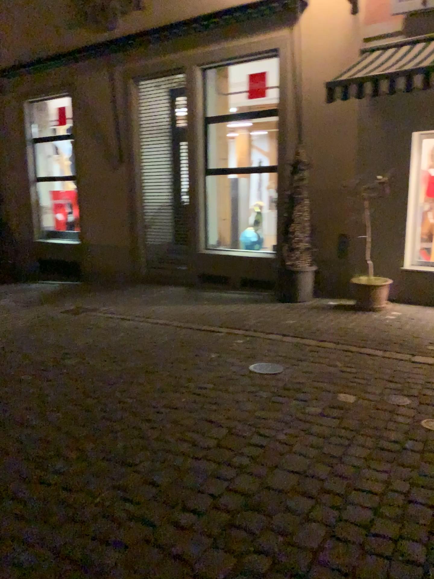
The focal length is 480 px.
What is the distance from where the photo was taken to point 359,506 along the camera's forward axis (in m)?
2.20

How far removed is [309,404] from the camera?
11.1ft

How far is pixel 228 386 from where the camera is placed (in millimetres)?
3721

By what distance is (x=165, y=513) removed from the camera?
7.03ft

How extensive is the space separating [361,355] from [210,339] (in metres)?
1.50

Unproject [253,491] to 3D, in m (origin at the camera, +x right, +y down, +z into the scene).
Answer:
(0.18, 1.01, 2.32)

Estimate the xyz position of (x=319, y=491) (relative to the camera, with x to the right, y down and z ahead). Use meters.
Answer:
(0.50, 1.01, 2.32)

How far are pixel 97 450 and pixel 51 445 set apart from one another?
0.28 m

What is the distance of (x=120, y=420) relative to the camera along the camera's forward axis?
311cm

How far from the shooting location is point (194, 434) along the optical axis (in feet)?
9.56

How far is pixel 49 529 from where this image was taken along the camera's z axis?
2.04 m

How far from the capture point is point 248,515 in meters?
2.13

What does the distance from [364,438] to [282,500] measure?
2.85 ft

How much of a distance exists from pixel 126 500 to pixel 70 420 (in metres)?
1.02

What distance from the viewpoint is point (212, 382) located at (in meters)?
3.82

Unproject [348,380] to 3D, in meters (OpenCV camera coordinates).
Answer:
(1.07, 0.79, 3.88)
